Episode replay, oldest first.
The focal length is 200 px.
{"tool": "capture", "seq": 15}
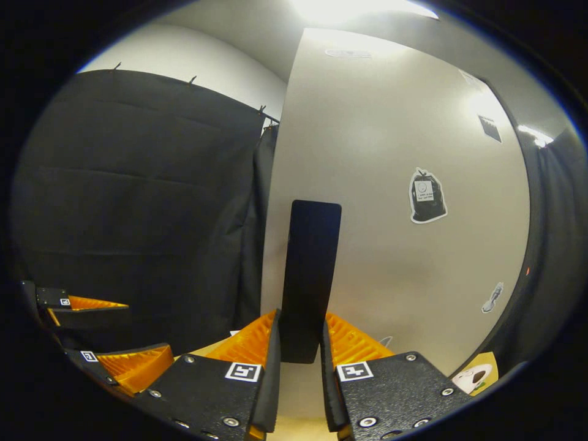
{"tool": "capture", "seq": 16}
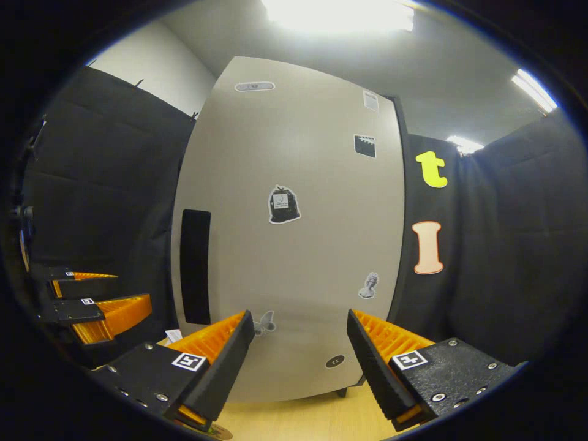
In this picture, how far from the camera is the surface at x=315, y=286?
23.2 cm
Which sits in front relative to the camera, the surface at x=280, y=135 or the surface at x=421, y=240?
the surface at x=280, y=135
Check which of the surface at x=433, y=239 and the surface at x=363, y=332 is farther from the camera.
the surface at x=433, y=239
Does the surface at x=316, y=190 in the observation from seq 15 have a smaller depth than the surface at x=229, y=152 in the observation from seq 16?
yes
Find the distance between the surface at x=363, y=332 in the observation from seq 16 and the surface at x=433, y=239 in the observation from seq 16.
96.4 cm
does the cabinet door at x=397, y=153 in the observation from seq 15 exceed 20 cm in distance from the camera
no
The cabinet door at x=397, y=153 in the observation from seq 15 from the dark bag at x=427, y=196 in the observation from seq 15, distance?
4.2 cm
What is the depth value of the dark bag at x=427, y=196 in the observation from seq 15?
11.6 cm
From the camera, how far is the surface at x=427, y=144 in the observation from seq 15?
11.6 cm
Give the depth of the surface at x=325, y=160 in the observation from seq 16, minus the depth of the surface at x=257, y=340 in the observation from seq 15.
15.5 cm
